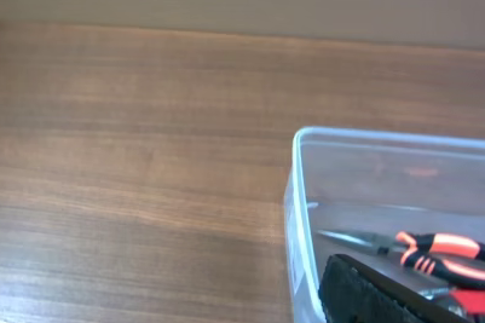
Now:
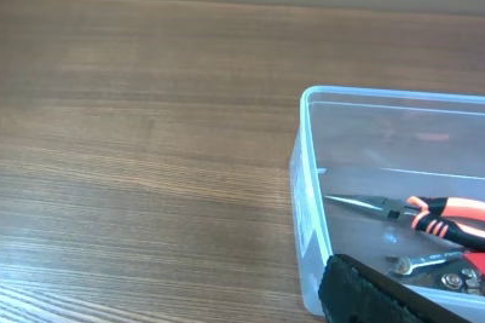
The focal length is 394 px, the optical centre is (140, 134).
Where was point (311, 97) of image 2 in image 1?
[303, 138]
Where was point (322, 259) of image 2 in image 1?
[311, 295]
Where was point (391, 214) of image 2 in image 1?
[380, 251]
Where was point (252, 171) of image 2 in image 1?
[247, 204]
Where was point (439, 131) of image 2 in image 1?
[426, 170]
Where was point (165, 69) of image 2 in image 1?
[163, 100]
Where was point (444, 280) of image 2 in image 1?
hidden
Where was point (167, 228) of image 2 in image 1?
[165, 261]
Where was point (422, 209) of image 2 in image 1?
[410, 246]
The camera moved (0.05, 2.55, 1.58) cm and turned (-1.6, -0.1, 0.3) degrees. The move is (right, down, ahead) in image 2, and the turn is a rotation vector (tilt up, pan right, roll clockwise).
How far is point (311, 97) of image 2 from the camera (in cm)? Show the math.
Match in image 1: (303, 138)
Lens distortion: small
Corrected for the turn = (303, 138) rotated by (1.6, 0.1, -0.3) degrees = (304, 126)
Disparity in y = 126 - 97 = 29 px
Pixels from centre = 126 - 134 = -8 px
Depth = (focal length * move down - pixels from centre * move ahead) / disparity = (394 * 2.55 - (-8) * 1.58) / 29 = (1004.7 - (-12.64)) / 29 = 1017.34 / 29 = 35.1 cm
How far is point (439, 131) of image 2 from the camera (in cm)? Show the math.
Match in image 1: (426, 170)
Lens distortion: small
Corrected for the turn = (426, 170) rotated by (1.6, 0.1, -0.3) degrees = (427, 157)
Disparity in y = 157 - 131 = 26 px
Pixels from centre = 157 - 134 = 23 px
Depth = (focal length * move down - pixels from centre * move ahead) / disparity = (394 * 2.55 - 23 * 1.58) / 26 = (1004.7 - 36.34) / 26 = 968.36 / 26 = 37.2 cm
